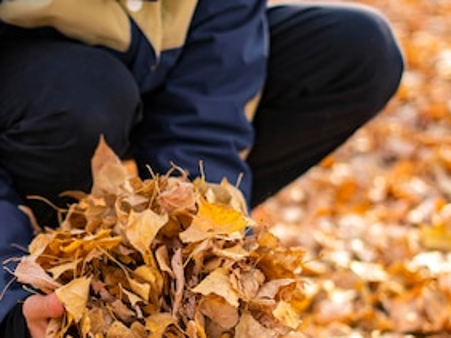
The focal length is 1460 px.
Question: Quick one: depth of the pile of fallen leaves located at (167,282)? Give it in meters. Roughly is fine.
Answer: 1.5

